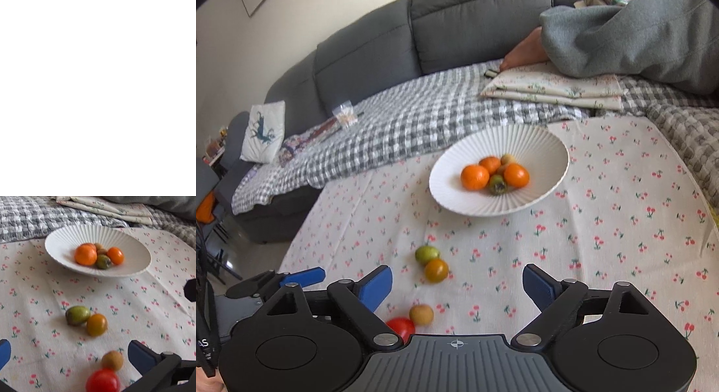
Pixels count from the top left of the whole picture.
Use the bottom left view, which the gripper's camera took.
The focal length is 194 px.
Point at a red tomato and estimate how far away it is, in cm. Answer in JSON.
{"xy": [103, 384], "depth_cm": 18.6}
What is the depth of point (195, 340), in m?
0.259
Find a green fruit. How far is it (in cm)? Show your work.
Pixel: (77, 315)
Opposite edges: (65, 316), (90, 316)
Size in the image = 90 − 65 = 25 px
Real size ≈ 3.5 cm
Distance from the camera = focal length × real size / size in the image = 194 × 3.5 / 25 = 27.2 cm
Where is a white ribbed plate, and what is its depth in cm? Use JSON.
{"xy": [134, 249], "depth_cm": 40.6}
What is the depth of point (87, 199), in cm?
51.9
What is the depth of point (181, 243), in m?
0.478
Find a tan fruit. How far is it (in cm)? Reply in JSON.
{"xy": [112, 360], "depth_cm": 21.2}
